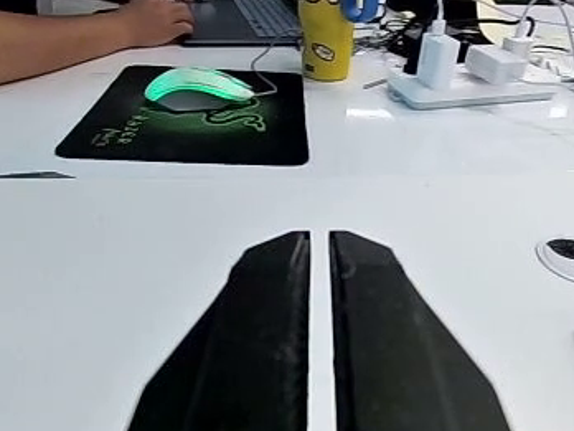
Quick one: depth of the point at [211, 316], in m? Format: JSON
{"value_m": 0.071}

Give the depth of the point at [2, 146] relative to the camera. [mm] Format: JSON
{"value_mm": 486}

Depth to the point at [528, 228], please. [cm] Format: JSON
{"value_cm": 39.3}

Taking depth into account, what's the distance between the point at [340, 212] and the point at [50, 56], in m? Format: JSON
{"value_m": 0.459}

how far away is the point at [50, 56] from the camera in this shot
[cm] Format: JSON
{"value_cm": 64.4}

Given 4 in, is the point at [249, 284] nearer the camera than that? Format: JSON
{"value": true}

